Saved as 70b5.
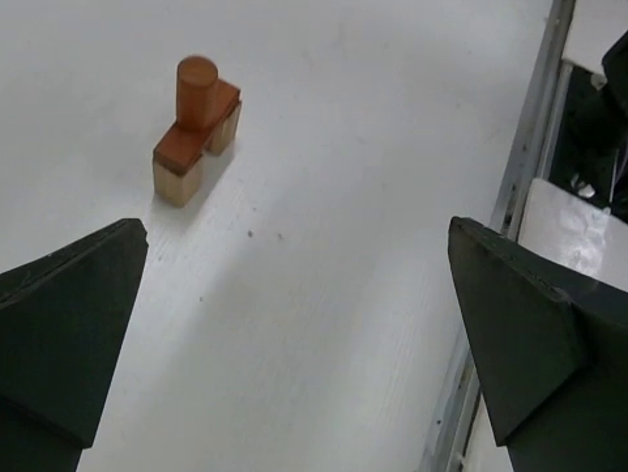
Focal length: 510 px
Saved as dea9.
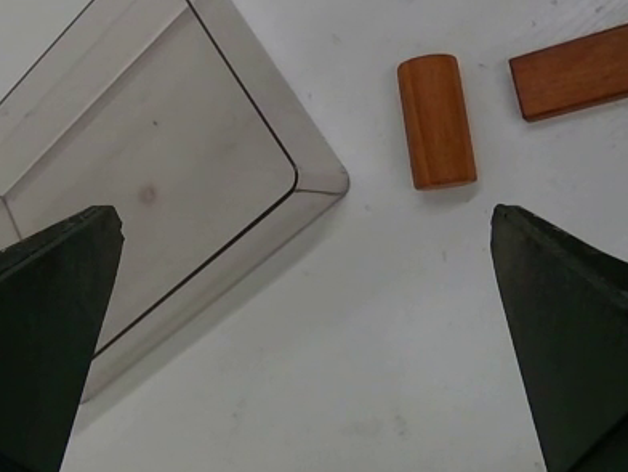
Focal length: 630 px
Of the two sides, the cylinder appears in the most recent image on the right.
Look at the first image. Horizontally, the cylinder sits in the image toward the left.
